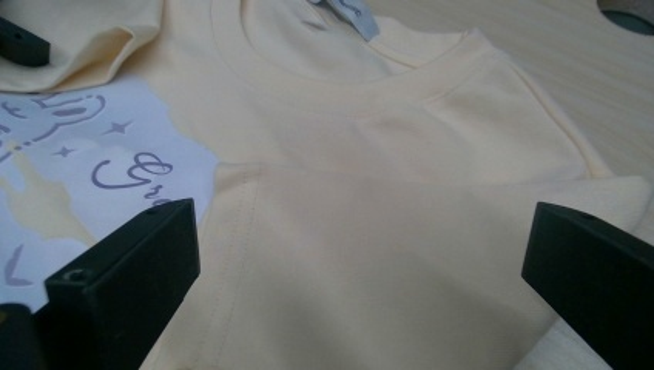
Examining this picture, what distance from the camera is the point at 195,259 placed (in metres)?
0.082

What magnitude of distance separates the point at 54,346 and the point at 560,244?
0.099 meters

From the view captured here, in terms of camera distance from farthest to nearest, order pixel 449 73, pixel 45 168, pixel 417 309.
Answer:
pixel 449 73 → pixel 45 168 → pixel 417 309

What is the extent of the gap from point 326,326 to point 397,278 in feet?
0.107

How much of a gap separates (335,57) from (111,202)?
0.129m

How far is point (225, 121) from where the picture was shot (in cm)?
16.7

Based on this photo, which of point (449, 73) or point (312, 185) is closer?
point (312, 185)

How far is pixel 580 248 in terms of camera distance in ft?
0.230

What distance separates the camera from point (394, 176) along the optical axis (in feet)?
0.486

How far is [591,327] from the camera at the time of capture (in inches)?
2.72

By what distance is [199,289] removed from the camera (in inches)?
4.88

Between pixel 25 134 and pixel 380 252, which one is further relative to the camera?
pixel 25 134

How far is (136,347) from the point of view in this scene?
0.062m

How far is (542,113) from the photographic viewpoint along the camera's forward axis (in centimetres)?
16.4

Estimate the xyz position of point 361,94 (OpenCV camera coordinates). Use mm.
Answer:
(18, -45, 169)

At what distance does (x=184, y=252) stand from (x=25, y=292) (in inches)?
3.71

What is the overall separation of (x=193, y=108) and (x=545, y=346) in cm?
18.3

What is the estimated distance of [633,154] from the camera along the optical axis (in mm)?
152

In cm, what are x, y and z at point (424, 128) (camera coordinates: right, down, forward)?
(4.6, -2.6, 15.8)

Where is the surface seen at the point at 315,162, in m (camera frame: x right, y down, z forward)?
(-0.005, -0.010, 0.152)

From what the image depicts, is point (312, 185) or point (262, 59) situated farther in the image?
point (262, 59)

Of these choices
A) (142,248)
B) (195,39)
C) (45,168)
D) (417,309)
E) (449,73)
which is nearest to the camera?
(142,248)
